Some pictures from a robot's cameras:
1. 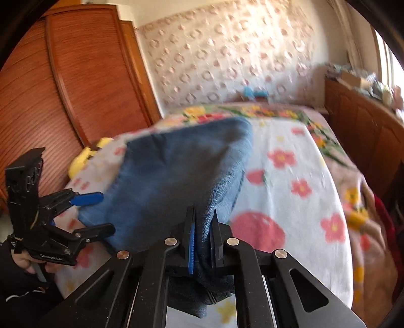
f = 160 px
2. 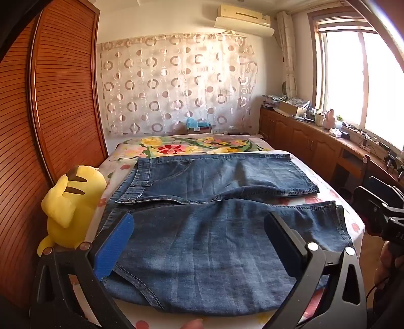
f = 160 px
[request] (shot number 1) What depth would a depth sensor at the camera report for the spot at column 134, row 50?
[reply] 61.4 inches
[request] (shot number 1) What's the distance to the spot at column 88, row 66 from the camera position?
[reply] 28.7 inches
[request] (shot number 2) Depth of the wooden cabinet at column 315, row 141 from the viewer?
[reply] 47.2 inches
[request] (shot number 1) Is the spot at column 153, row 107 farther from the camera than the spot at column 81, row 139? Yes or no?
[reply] Yes
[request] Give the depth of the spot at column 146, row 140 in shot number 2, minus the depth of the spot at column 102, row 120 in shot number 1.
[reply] 16.9 inches
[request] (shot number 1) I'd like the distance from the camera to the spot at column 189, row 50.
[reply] 61.8 inches
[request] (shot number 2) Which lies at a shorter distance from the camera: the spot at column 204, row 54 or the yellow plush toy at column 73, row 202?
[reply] The yellow plush toy at column 73, row 202
